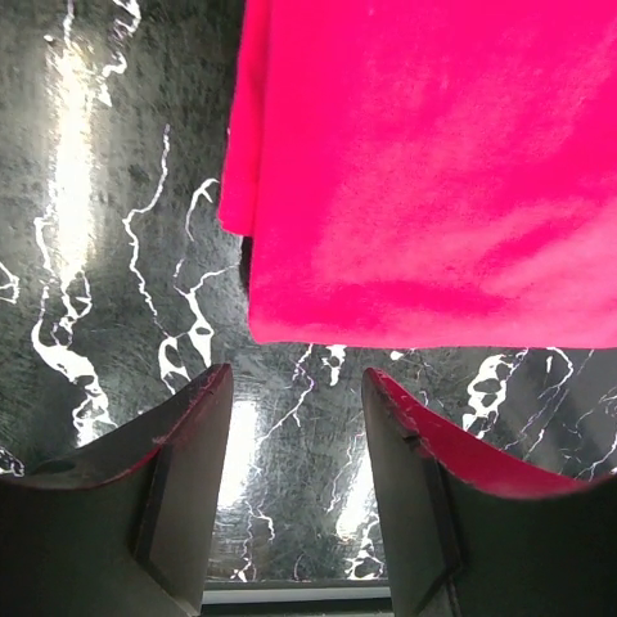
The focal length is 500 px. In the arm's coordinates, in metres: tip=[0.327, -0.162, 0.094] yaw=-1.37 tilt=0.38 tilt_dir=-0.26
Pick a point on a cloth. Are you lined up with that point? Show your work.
Cloth: pixel (471, 172)
Where the gripper would land: (271, 285)
Gap right in the picture ≈ 0.074 m
Gap up in the picture ≈ 0.045 m
Picture right, in the arm's axes = (cos(yaw), sin(yaw)) = (cos(-1.37), sin(-1.37)) = (0.199, -0.980)
Picture up, in the arm's axes = (-sin(yaw), cos(yaw)) = (0.980, 0.199)
Move = gap right × picture right + gap up × picture up = 0.074 × (0.199, -0.980) + 0.045 × (0.980, 0.199) = (0.059, -0.064) m
Goal = tip + move = (0.327, -0.162) + (0.059, -0.064) = (0.386, -0.226) m
Length of the move = √(0.059² + (-0.064)²) = 0.087 m
Lined up (within 0.02 m)? 0.087 ≥ 0.02, so no
